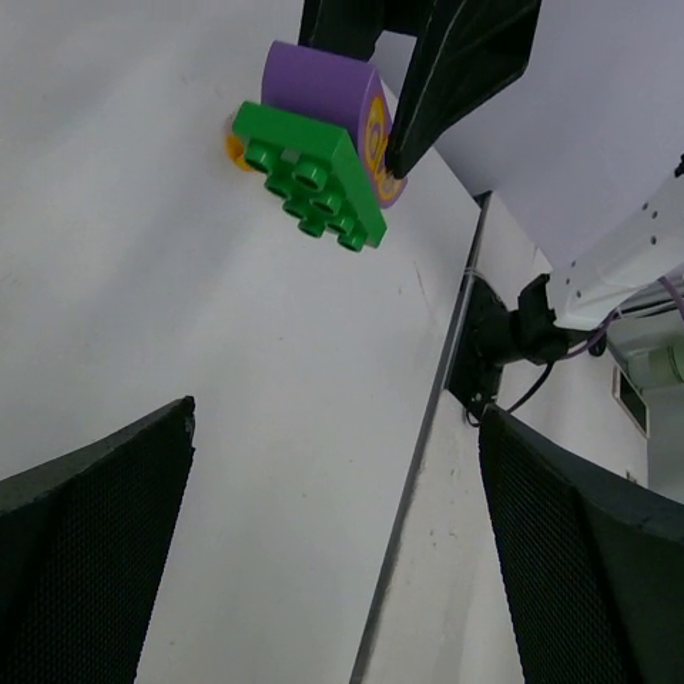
The lateral move that lines the hand up with the purple brick is 0.003 meters to the left.
The image puts the purple brick at a depth of 0.144 meters.
